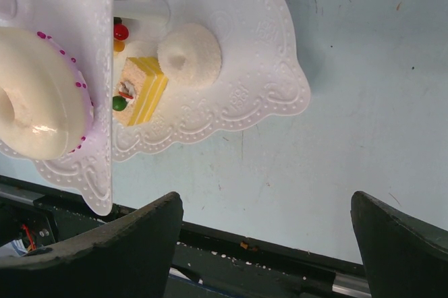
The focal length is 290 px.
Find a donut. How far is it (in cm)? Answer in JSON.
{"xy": [34, 100], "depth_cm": 13.1}
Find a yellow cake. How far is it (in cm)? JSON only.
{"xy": [143, 79], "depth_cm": 26.4}
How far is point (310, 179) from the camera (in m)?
0.283
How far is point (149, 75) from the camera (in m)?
0.265
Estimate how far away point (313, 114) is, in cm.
25.9
